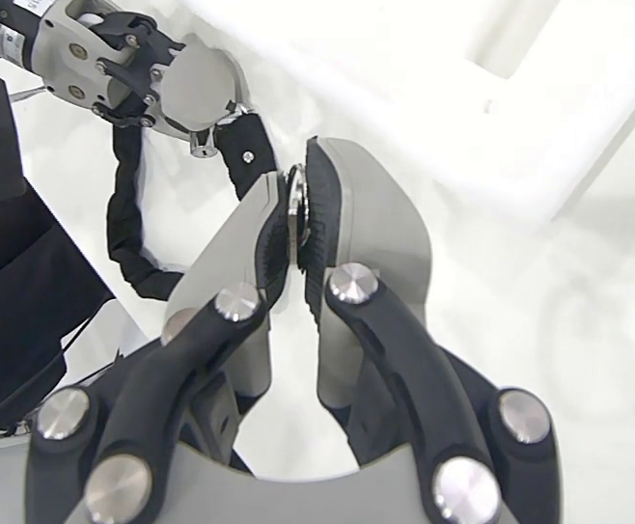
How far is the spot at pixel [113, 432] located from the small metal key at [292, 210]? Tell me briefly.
approx 6.5 cm

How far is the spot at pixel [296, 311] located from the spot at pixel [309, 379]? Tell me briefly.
approx 4.6 cm

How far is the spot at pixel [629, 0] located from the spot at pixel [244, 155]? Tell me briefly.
approx 22.7 cm

